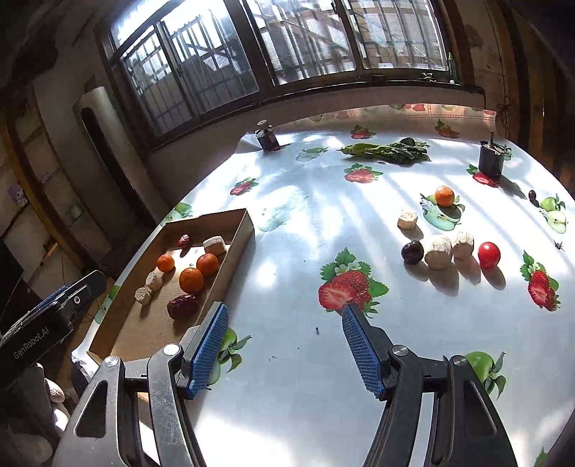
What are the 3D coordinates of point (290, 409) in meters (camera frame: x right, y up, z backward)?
(0.005, -0.139, -0.153)

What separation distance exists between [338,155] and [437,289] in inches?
15.48

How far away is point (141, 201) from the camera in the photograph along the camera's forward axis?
159.0 centimetres

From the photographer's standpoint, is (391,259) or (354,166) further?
(354,166)

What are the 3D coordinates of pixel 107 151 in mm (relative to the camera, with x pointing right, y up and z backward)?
(-1454, 791, -1244)

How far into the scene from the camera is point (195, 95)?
4.429 ft

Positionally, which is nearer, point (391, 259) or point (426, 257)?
point (426, 257)

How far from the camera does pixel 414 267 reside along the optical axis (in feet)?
0.707

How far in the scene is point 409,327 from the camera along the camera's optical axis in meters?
0.173

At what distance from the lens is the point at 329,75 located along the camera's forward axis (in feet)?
3.343

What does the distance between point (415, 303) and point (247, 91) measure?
1.669 meters

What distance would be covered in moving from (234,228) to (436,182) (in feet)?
1.192

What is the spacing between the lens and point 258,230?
13.84 inches

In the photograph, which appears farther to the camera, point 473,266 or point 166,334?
point 166,334

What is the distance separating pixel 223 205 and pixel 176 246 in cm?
13.4

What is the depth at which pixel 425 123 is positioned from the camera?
0.465 metres

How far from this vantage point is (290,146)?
62.2cm
